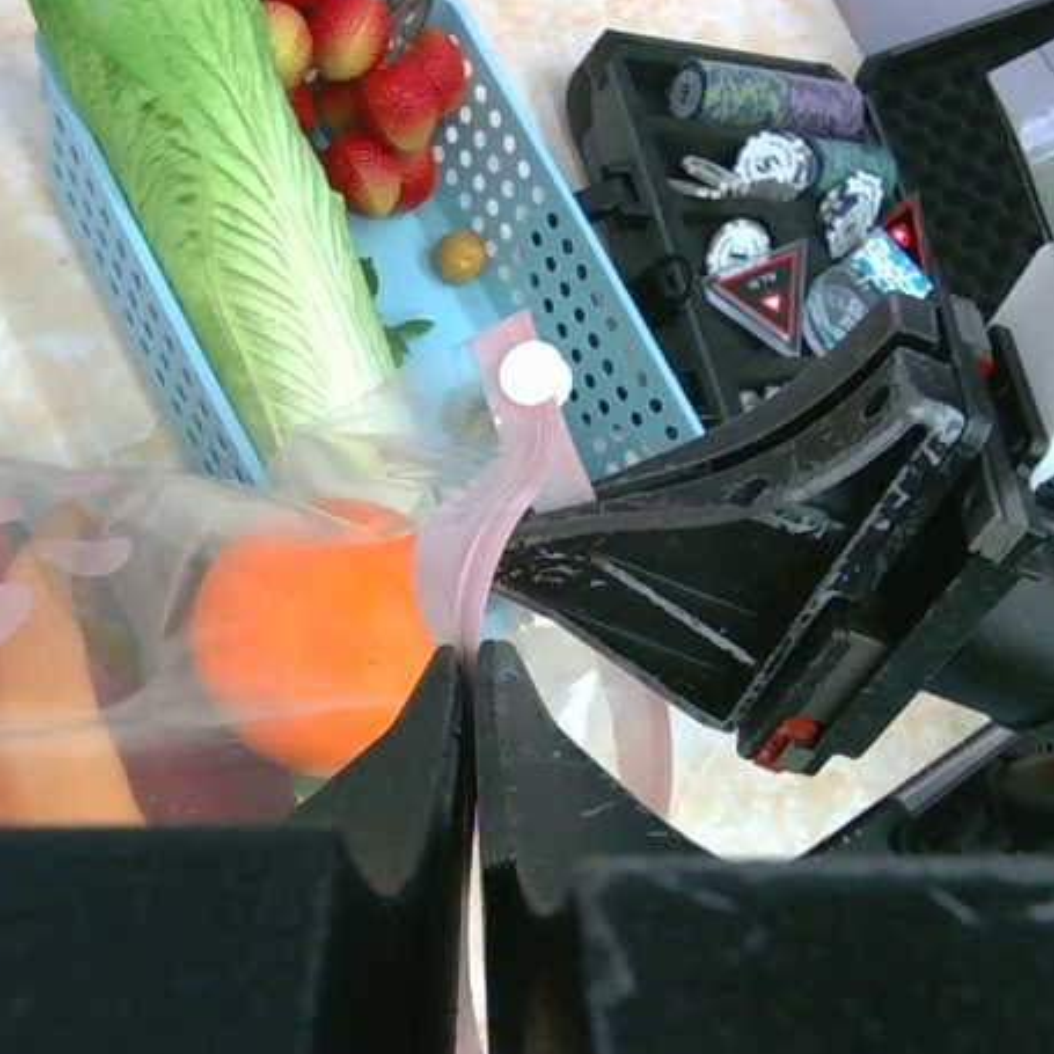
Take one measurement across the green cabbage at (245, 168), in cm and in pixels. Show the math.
Physical size ≈ 6.9 cm
Endpoints: (140, 222), (305, 139)
Size in pixels = sqrt((305 - 140)^2 + (222 - 139)^2) = 185 px
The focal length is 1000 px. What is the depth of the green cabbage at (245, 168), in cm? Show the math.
Distance from the camera = focal length * physical size / size in pixels = 1000 * 6.9 / 185 = 37.3 cm
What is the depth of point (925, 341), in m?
0.208
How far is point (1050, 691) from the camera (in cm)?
21.3
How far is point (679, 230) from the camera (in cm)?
55.2
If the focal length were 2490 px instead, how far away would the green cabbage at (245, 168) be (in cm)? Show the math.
Distance from the camera = focal length * physical size / size in pixels = 2490 * 6.9 / 185 = 92.9 cm
